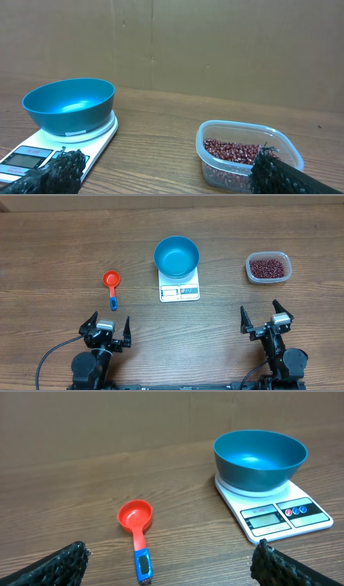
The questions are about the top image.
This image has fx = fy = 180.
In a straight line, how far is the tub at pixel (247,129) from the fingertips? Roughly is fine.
28 cm.
